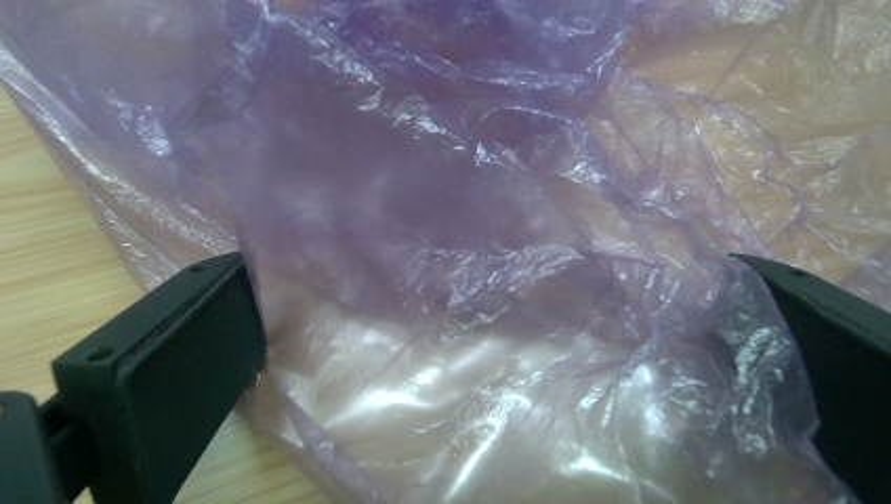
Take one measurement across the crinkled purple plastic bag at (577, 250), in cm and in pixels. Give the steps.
Physical size ≈ 16.1 cm
Edges: (122, 250), (879, 250)
Size in the image = 879 − 122 = 757 px
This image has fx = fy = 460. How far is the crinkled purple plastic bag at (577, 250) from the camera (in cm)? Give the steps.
Distance = focal length × physical size ÷ size in the image = 460 × 16.1 ÷ 757 = 9.8 cm
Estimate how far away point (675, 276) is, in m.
0.091
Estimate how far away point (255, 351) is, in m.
0.082
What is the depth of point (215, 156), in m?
0.101
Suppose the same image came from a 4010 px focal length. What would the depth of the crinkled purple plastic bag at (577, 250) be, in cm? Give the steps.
Distance = focal length × physical size ÷ size in the image = 4010 × 16.1 ÷ 757 = 85.3 cm
